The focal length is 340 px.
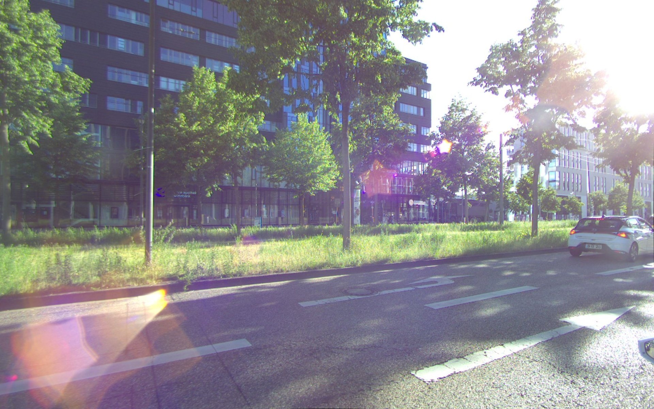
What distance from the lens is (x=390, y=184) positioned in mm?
63497

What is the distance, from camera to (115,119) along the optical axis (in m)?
37.4

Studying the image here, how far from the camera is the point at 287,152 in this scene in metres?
31.8

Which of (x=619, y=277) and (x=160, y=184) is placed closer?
(x=619, y=277)

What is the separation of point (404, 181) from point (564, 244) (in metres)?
48.9

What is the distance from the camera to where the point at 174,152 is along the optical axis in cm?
2588

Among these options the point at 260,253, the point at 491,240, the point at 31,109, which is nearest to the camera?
the point at 260,253

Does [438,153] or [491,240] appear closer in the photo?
[491,240]

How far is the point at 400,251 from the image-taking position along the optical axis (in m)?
10.2

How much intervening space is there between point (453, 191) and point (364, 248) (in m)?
39.9

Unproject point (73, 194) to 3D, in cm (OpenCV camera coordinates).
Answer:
(-2719, -128, 3557)

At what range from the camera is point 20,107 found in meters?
14.1

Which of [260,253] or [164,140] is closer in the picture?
[260,253]

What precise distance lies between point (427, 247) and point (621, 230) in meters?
6.43

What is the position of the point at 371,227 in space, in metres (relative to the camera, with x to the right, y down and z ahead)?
(2.82, 1.35, 22.53)

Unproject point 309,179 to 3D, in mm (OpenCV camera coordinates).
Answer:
(-2083, -2747, 35493)

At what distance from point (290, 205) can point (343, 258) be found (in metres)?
40.4

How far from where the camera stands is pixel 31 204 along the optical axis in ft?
111

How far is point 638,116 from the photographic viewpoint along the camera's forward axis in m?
17.8

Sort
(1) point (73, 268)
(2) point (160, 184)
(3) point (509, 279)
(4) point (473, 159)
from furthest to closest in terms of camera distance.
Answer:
1. (4) point (473, 159)
2. (2) point (160, 184)
3. (3) point (509, 279)
4. (1) point (73, 268)

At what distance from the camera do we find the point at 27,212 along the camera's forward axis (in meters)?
33.6

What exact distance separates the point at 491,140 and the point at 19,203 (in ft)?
149

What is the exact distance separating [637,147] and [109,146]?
49971 mm
